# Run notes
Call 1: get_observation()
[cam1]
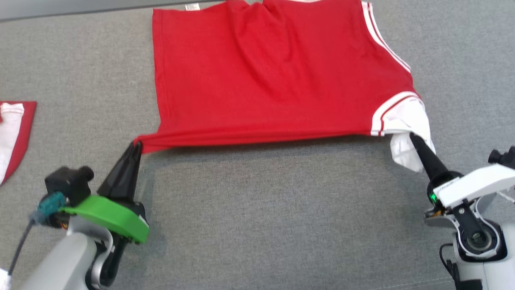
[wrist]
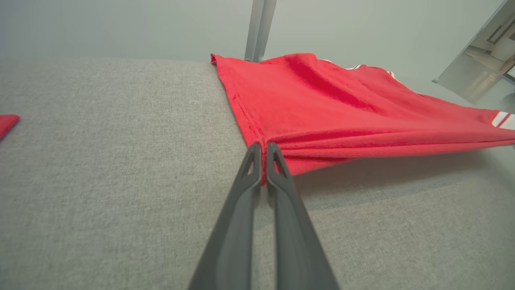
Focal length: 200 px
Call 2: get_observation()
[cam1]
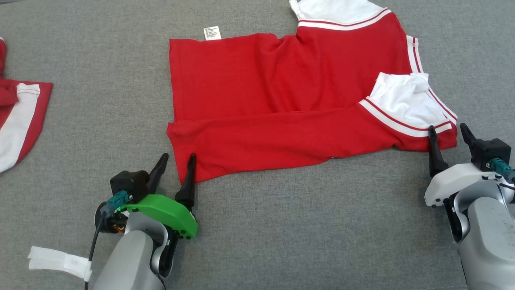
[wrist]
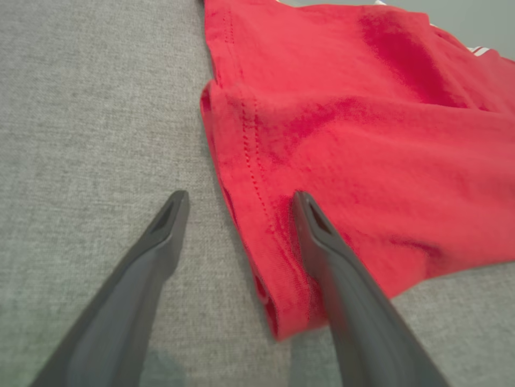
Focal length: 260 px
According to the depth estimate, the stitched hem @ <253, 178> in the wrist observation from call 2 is 10.6cm from the camera.
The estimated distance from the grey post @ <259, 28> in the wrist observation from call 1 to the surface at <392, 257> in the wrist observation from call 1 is 62.1cm.
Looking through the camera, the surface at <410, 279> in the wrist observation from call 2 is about 10.8cm away.
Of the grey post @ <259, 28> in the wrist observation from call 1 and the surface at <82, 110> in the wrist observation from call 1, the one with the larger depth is the grey post @ <259, 28> in the wrist observation from call 1.
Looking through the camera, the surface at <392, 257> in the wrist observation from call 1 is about 14.8cm away.
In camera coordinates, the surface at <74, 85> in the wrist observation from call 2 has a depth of 10.3cm.
